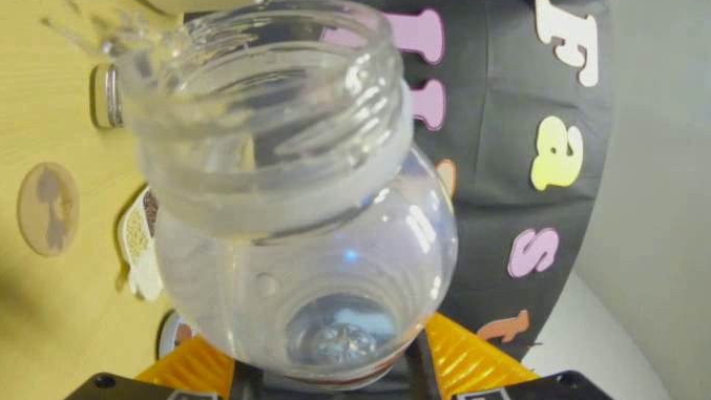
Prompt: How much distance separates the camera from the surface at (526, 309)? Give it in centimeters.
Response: 118.6 cm

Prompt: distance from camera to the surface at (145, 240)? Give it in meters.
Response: 0.372 m

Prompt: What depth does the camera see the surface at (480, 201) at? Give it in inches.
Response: 38.3 in

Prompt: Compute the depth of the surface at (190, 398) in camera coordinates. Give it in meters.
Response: 0.068 m

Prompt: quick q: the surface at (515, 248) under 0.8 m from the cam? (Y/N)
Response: N

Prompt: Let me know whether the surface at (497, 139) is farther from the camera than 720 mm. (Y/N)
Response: Y

